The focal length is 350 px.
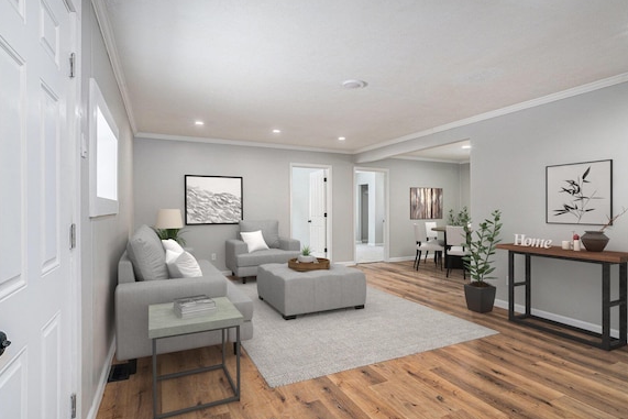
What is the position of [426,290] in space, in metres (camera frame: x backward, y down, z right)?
(-5.24, 1.21, 1.67)

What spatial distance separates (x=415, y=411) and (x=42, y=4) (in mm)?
2695

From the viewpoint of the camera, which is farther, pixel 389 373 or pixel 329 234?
pixel 329 234

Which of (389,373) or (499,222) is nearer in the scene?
(389,373)

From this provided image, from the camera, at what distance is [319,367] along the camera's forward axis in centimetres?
272

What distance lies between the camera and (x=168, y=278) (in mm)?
3037

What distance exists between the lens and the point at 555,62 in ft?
9.61

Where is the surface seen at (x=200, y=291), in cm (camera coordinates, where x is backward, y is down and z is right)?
(-277, 66, -90)

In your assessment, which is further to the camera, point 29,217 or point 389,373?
point 389,373

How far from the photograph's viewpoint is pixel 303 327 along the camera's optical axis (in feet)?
11.8

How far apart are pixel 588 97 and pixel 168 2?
393 centimetres

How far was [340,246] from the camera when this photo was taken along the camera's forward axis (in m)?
7.46

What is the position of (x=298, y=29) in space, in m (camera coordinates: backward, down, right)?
(-2.37, -1.24, -0.11)

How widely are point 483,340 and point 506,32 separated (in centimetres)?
264

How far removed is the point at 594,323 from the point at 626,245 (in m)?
0.85

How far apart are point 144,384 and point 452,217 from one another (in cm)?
778

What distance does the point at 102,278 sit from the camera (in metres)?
2.45

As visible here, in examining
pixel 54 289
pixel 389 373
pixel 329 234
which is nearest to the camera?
pixel 54 289

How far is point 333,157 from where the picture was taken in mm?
7333

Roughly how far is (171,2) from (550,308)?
15.1 ft

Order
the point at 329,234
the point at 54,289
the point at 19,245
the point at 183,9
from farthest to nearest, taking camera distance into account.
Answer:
the point at 329,234 → the point at 183,9 → the point at 54,289 → the point at 19,245

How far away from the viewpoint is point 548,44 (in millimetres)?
2610

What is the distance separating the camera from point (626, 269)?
319cm
